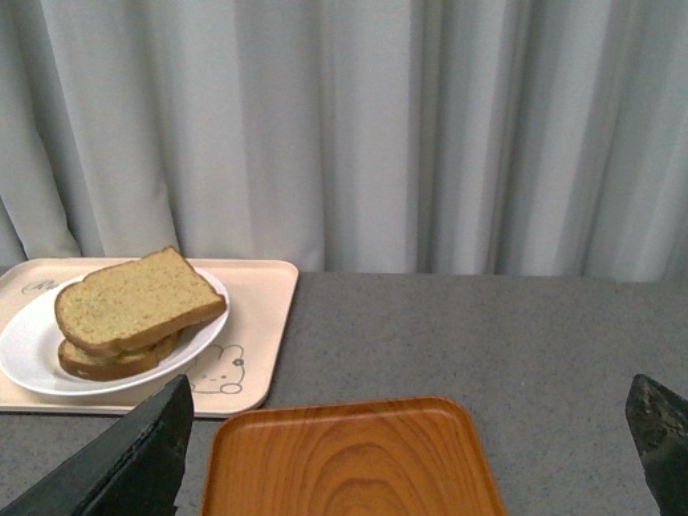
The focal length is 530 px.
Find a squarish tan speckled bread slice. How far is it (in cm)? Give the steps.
Location: (126, 305)
Edges: (61, 328), (205, 280)
Size in pixels = √((205 - 61)² + (328 - 280)²) = 152 px
Actual size ≈ 13.4 cm
Depth = focal length × actual size / size in pixels = 530 × 13.4 / 152 = 46.7 cm
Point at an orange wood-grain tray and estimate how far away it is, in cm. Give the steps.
Location: (359, 491)
Edges: (206, 488), (496, 488)
Size in pixels = 496 - 206 = 290 px
Actual size ≈ 22.0 cm
Depth = focal length × actual size / size in pixels = 530 × 22.0 / 290 = 40.2 cm
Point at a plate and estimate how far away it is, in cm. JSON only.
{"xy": [27, 352], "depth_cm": 53.5}
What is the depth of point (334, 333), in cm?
57.6
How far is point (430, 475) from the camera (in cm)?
41.1
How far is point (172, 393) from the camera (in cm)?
9.1
